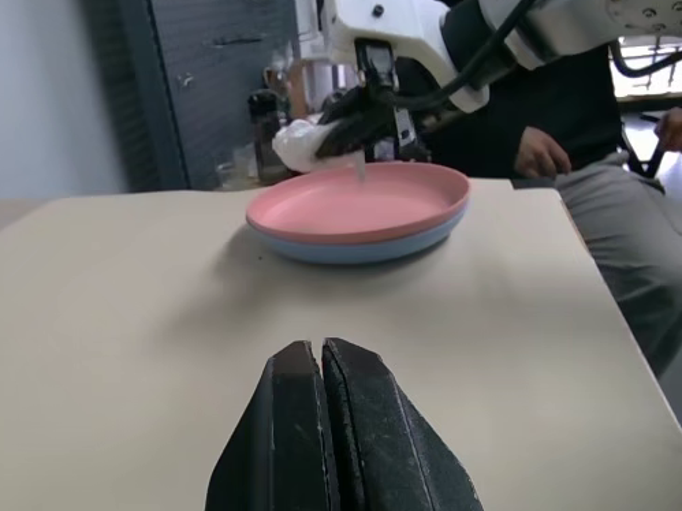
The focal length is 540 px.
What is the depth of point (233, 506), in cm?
6.3
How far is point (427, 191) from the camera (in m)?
0.510
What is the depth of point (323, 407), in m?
0.074
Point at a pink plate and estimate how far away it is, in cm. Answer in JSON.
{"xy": [405, 198], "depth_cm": 51.6}
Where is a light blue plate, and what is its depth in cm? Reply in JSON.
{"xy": [319, 253], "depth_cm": 41.1}
